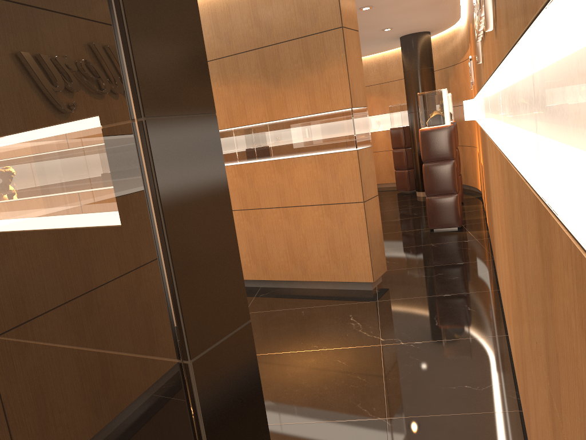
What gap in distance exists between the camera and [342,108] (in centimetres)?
491

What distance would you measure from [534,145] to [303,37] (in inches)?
159

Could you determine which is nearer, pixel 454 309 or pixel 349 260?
pixel 454 309

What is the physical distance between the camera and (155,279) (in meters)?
1.74

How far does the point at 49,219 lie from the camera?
133cm

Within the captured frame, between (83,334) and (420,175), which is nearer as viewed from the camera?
(83,334)

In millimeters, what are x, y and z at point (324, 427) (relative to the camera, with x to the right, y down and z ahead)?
(184, 1205, 2947)

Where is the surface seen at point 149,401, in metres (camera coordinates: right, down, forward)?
(-0.47, 0.59, 1.65)

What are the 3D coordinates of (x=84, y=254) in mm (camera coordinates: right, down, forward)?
(-588, 96, 1435)

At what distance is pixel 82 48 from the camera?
4.89ft

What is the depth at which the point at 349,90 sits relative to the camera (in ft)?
15.9

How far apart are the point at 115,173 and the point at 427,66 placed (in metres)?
9.70

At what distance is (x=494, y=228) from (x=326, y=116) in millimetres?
1896

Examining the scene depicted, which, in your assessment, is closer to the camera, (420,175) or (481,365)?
(481,365)

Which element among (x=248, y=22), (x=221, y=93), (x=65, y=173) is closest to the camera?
(x=65, y=173)

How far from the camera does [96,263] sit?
4.85 feet

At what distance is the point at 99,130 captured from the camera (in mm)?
1535

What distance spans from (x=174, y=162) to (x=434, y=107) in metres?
5.98

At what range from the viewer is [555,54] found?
0.88m

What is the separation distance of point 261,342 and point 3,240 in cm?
330

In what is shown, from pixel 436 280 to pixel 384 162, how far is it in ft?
26.5

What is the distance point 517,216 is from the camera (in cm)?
191

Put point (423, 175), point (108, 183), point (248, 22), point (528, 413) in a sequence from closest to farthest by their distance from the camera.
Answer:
point (108, 183) → point (528, 413) → point (248, 22) → point (423, 175)
